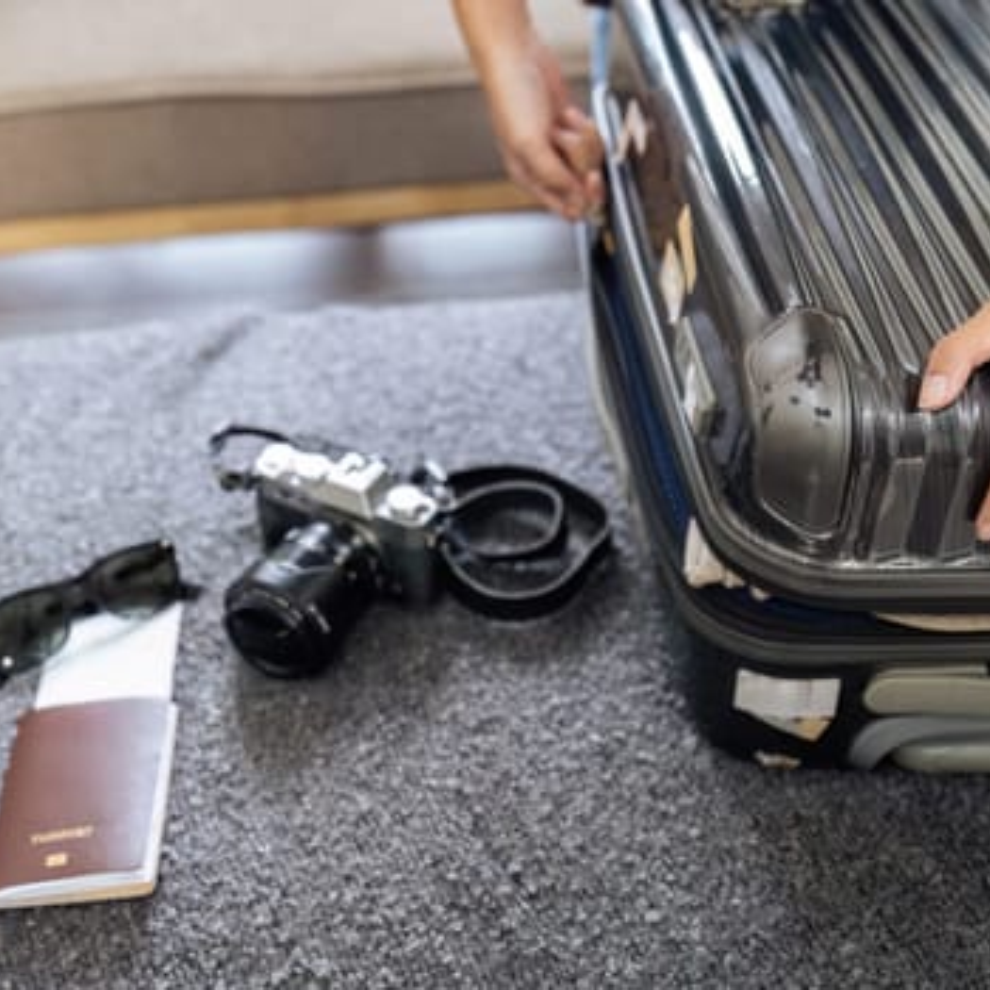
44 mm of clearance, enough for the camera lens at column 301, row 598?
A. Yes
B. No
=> B. No
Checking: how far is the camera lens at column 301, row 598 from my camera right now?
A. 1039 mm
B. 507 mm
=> A. 1039 mm
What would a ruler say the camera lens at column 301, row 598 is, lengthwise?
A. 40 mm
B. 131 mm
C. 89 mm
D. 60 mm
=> C. 89 mm
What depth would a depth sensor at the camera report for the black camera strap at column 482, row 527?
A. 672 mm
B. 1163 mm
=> B. 1163 mm
